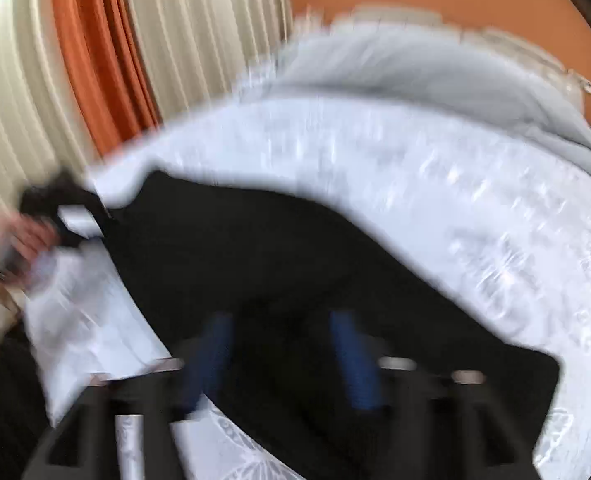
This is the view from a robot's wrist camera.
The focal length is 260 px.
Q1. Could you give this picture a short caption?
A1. Dark garment spread on a bed

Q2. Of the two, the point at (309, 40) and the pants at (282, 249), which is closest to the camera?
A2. The pants at (282, 249)

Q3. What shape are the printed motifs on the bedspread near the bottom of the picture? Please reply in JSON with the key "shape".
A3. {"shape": "butterfly"}

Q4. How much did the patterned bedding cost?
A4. I can't tell what the bedding cost from a photo.

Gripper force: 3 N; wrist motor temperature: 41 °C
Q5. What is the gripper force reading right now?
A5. The gripper force reads 3 N.

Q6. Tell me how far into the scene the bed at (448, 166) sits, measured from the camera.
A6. 39.5 cm

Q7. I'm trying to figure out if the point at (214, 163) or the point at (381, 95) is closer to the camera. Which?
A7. The point at (214, 163)

